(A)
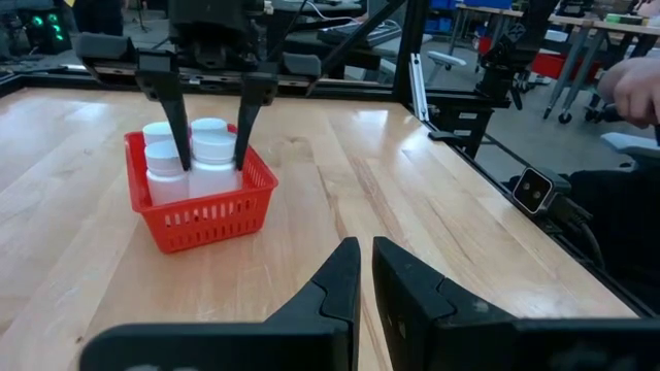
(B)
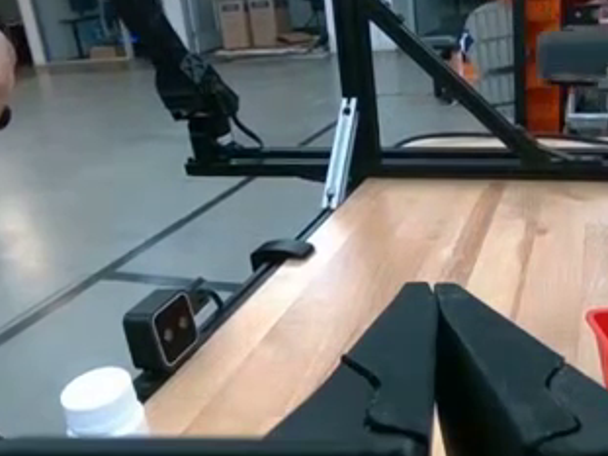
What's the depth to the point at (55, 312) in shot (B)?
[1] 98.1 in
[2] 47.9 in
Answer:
1
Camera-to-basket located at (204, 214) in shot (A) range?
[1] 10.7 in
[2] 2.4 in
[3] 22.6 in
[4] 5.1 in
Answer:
1
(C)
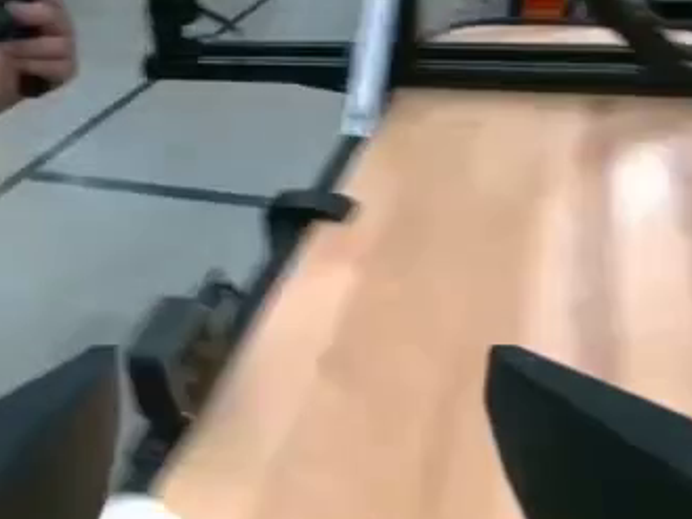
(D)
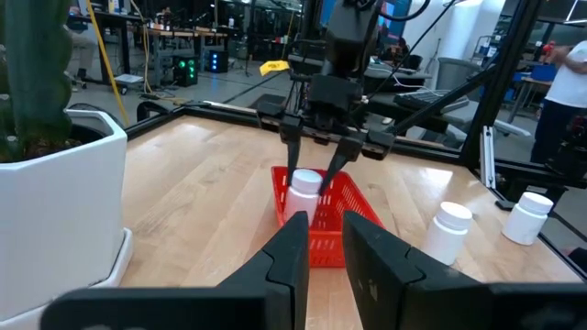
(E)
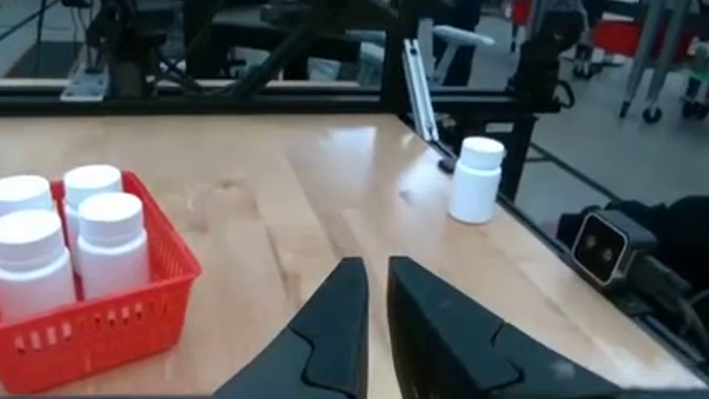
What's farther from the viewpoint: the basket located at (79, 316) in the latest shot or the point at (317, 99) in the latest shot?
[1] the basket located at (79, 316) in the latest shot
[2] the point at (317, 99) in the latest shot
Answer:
2
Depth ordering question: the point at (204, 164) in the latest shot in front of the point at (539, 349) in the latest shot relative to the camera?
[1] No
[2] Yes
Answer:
1
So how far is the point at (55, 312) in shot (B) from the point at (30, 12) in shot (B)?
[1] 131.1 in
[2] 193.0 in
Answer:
1
